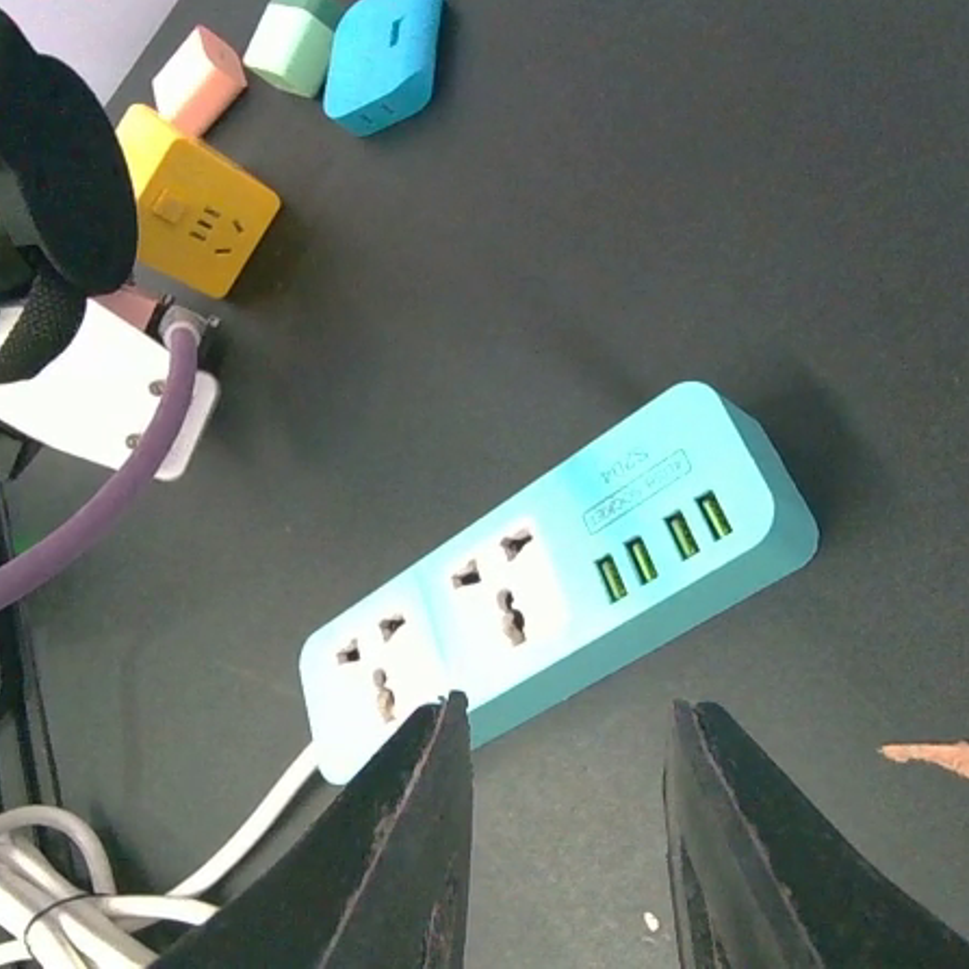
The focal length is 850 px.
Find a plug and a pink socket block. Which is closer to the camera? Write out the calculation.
Plug: at (289, 46), depth ~ 39.8 cm
Pink socket block: at (198, 81), depth ~ 44.9 cm
Depths: 39.8 < 44.9
Closer: plug
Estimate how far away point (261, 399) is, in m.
0.374
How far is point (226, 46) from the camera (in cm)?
47.3
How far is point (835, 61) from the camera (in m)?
0.256
